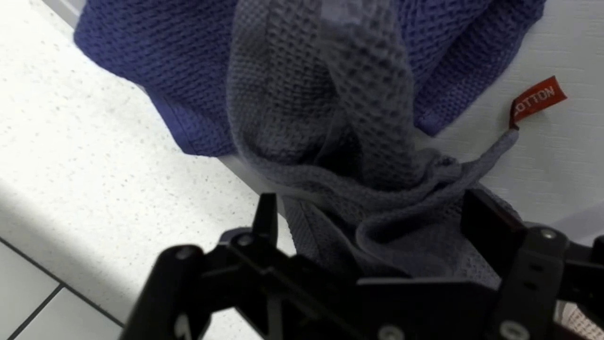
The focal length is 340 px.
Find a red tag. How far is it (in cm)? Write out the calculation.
Location: (538, 100)
Opposite edges: (525, 91), (538, 111)
Size in pixels = sqrt((538 - 525)^2 + (111 - 91)^2) = 24 px
Actual size: about 1.3 cm
Distance from the camera = focal length * actual size / size in pixels = 340 * 1.3 / 24 = 18.4 cm
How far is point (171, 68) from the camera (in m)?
0.184
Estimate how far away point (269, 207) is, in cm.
14.0
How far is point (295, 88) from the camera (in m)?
0.153
